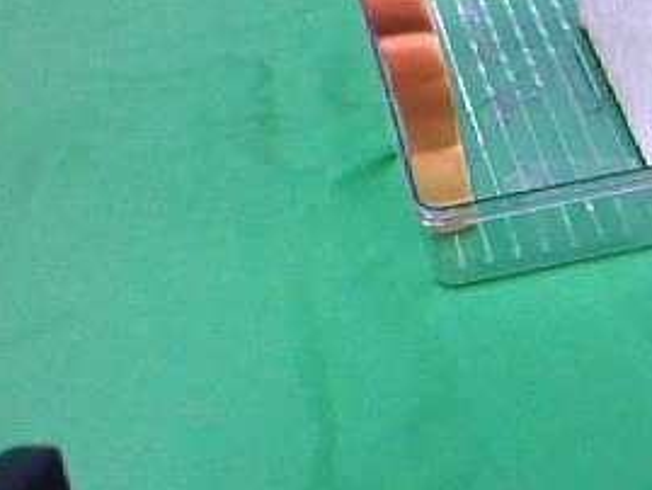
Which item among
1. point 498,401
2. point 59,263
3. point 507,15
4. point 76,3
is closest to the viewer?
point 498,401

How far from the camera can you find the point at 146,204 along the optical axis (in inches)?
19.56

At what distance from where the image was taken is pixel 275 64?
0.543 m

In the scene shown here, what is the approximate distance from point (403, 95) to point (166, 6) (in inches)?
8.17

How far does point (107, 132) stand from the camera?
1.729 feet

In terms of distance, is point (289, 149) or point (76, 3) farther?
point (76, 3)

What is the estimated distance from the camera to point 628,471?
39.2cm

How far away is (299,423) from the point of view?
42.1 cm

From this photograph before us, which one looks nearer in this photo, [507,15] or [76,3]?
[507,15]

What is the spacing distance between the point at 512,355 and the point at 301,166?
0.129 m

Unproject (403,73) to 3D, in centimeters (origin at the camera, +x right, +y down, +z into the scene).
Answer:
(2.6, -5.8, 40.3)

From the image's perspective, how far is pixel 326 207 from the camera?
48.3 centimetres

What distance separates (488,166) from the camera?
1.591ft

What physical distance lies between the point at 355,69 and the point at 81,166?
12.5 centimetres

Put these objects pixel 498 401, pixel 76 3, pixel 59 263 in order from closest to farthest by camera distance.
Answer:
pixel 498 401, pixel 59 263, pixel 76 3

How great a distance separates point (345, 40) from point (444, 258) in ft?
0.479

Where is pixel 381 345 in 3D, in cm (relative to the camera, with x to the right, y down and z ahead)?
(2.0, 3.7, 43.7)

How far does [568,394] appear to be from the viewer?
0.413 meters

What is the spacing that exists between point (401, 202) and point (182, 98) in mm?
118

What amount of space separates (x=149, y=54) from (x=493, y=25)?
15.8 centimetres

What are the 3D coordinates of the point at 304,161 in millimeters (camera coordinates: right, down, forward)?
(-9, -35, 502)

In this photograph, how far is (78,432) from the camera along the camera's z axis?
1.412 ft

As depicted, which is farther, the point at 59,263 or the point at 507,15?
the point at 507,15
